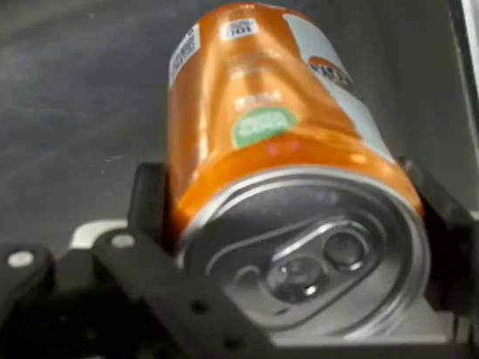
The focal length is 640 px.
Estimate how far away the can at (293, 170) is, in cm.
14.4
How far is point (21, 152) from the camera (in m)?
0.423
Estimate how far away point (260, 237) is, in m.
0.138
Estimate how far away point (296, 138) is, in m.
0.136
